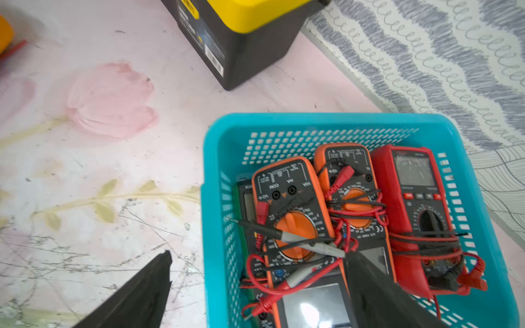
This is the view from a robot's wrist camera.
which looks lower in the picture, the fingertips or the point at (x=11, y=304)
The point at (x=11, y=304) is lower in the picture.

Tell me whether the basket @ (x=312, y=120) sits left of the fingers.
no

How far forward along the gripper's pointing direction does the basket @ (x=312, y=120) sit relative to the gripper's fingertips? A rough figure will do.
Looks like 14 centimeters.

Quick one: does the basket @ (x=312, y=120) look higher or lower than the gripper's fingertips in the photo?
The basket @ (x=312, y=120) is higher in the photo.

